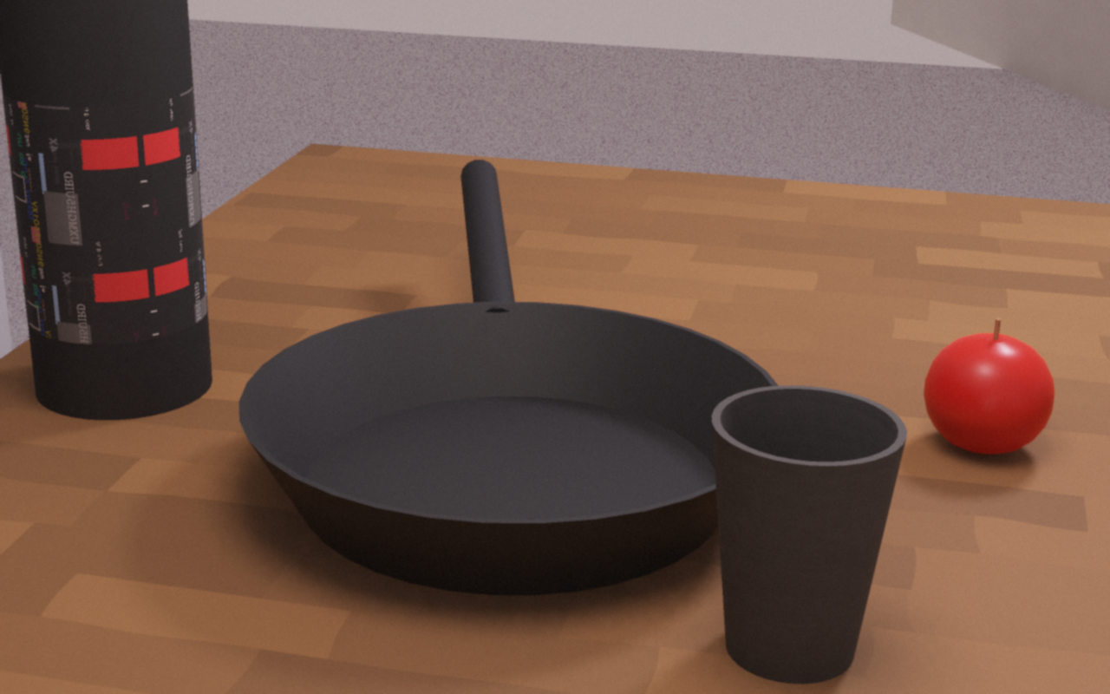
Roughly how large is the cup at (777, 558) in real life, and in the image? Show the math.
Real span ~ 10.8 cm
Edge pixels: (750, 672), (818, 387)
Span in pixels = sqrt((818 - 750)**2 + (672 - 387)**2) = 293 px
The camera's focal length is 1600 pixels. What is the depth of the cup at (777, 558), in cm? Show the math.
Distance = focal length * real span / span in pixels = 1600 * 10.8 / 293 = 59.0 cm
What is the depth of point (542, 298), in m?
0.954
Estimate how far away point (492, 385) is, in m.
0.808
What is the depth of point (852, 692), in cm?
57.6
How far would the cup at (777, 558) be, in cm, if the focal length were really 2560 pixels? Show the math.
Distance = focal length * real span / span in pixels = 2560 * 10.8 / 293 = 94.4 cm
